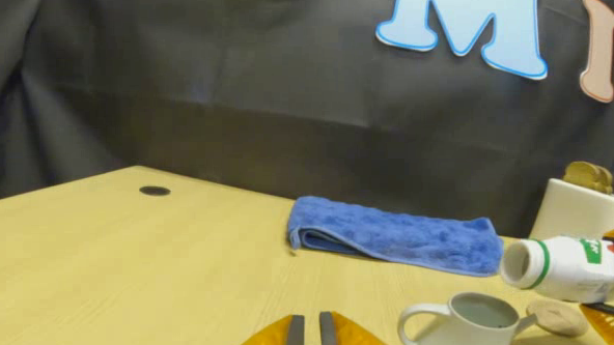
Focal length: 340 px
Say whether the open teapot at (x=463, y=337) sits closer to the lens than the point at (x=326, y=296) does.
yes

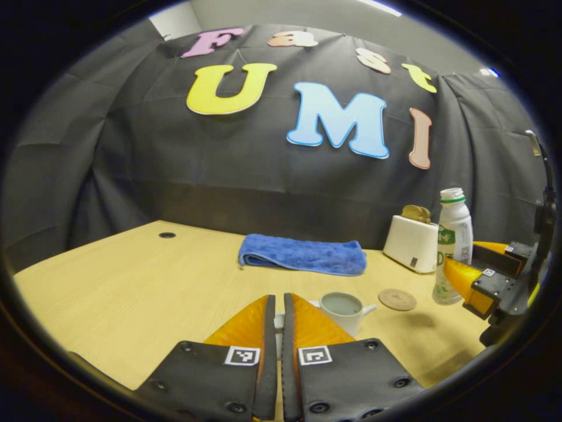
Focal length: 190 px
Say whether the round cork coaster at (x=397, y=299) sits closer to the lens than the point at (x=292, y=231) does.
yes

